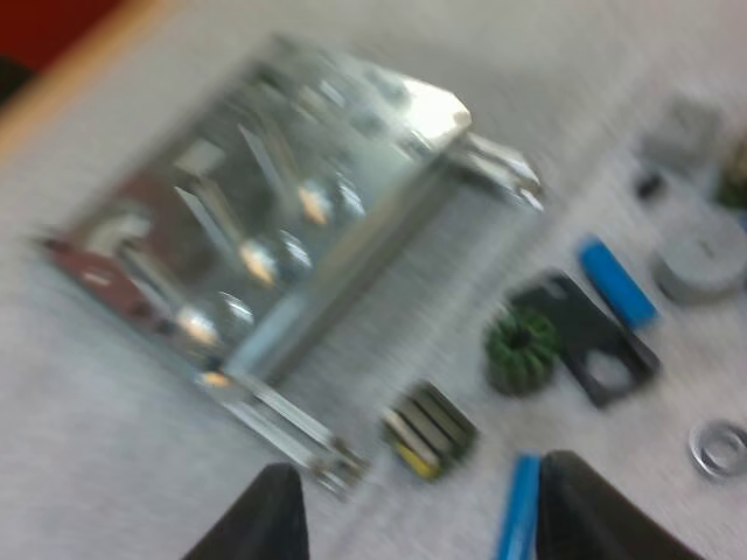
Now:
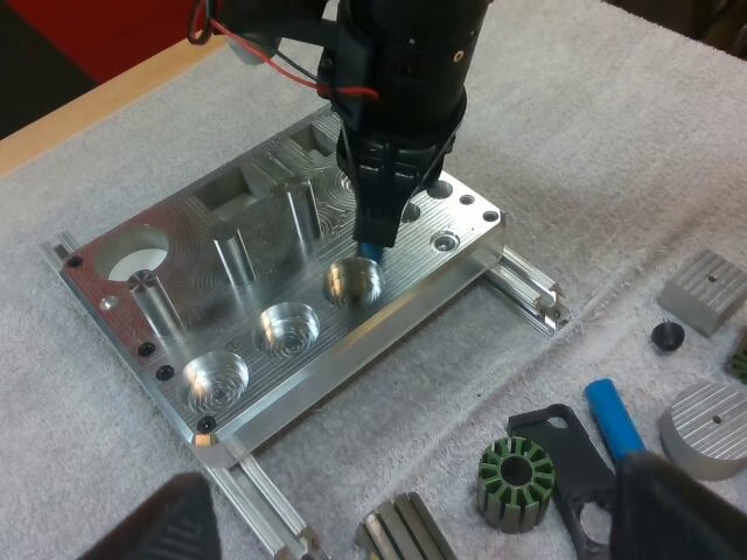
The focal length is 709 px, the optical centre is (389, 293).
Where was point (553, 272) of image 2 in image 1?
[527, 151]
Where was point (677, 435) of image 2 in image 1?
[671, 273]
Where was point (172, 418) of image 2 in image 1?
[180, 367]
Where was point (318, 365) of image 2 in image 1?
[310, 288]
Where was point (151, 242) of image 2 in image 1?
[127, 212]
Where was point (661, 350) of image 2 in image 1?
[644, 200]
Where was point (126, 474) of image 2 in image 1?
[151, 430]
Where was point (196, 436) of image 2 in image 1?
[206, 377]
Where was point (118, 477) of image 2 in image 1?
[144, 435]
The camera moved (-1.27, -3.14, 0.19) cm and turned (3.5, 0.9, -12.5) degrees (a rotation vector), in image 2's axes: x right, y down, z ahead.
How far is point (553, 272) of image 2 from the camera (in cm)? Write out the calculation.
Same point in image 1: (527, 151)
Lens distortion: small
With the camera's turn undone = (527, 151) rotated by (-3.5, -0.9, 12.5) degrees = (537, 227)
Disparity in y = 227 − 272 = -45 px
Pixels from centre = 227 − 293 = -66 px
Depth = (focal length × move down − pixels from centre × move ahead) / disparity = (709 × (-3.14) − (-66) × 0.19) / (-45) = (-2226.26 − (-12.54)) / (-45) = -2213.72 / (-45) = 49.2 cm
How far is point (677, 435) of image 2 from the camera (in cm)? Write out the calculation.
Same point in image 1: (671, 273)
Lens distortion: small
With the camera's turn undone = (671, 273) rotated by (-3.5, -0.9, 12.5) degrees = (652, 376)
Disparity in y = 376 − 435 = -59 px
Pixels from centre = 376 − 293 = 83 px
Depth = (focal length × move down − pixels from centre × move ahead) / disparity = (709 × (-3.14) − 83 × 0.19) / (-59) = (-2226.26 − 15.77) / (-59) = -2242.03 / (-59) = 38.0 cm
